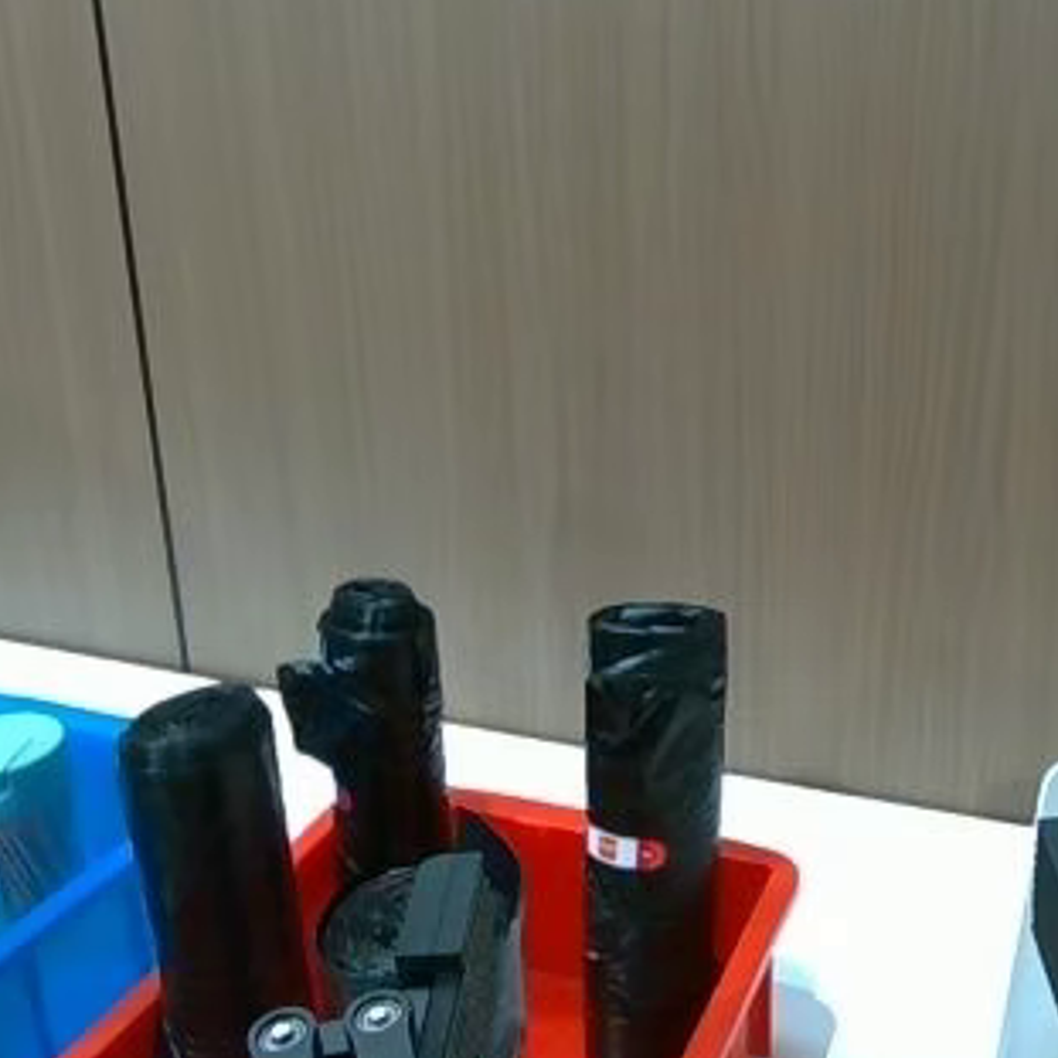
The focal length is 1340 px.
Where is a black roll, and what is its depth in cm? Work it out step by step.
Location: (651, 651)
Edge pixels: (591, 844), (713, 848)
Size in the image = √((713 − 591)² + (848 − 844)²) = 122 px
Actual size ≈ 4.0 cm
Distance from the camera = focal length × actual size ÷ size in the image = 1340 × 4.0 ÷ 122 = 43.9 cm
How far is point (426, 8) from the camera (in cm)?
59.0
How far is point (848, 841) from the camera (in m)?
0.606
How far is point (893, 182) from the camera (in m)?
0.548
